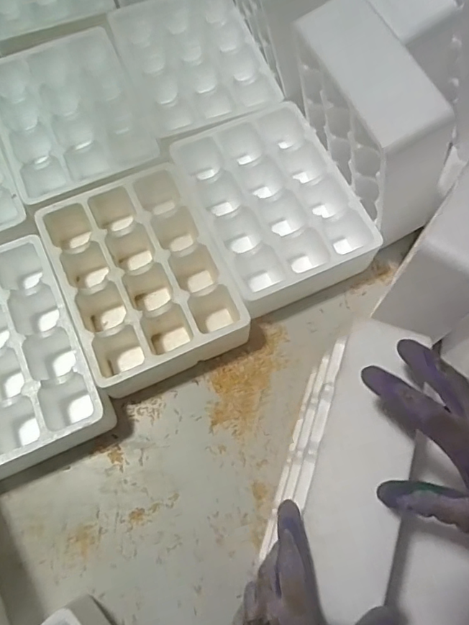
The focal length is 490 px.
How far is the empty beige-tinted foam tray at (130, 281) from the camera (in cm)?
60.0
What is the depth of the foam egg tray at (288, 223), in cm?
63.0
